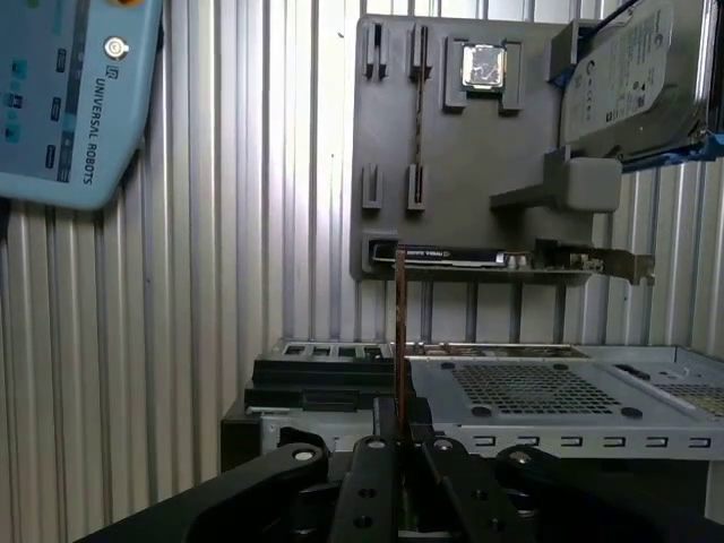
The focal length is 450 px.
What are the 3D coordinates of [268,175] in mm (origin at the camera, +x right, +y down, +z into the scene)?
(-78, -83, 371)

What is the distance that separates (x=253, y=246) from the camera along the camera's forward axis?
14.78 inches

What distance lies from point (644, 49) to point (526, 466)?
280mm

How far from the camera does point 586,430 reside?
0.724 ft

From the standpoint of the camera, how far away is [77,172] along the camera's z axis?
335 mm

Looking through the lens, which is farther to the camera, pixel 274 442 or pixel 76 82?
pixel 76 82

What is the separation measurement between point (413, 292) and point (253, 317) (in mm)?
138

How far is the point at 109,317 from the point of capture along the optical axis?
1.237 feet

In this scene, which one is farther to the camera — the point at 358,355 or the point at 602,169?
the point at 358,355

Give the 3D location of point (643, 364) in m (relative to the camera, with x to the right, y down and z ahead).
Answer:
(0.237, 0.075, 0.374)

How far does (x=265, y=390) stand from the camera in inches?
9.12

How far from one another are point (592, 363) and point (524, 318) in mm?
73

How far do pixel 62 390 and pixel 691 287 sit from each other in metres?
0.558

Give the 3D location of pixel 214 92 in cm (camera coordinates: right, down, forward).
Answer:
(-12.2, -15.1, 36.5)

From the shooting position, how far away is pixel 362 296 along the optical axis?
1.254 ft

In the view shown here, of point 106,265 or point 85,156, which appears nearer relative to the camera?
point 85,156

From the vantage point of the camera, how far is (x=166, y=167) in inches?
14.49

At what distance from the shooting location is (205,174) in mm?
370

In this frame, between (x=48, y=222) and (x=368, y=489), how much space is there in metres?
0.398

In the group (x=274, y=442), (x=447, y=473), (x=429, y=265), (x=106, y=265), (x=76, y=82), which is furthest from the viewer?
(x=106, y=265)

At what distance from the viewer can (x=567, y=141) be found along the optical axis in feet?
1.164

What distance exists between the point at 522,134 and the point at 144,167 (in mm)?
315

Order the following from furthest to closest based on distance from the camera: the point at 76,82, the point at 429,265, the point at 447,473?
the point at 76,82, the point at 429,265, the point at 447,473
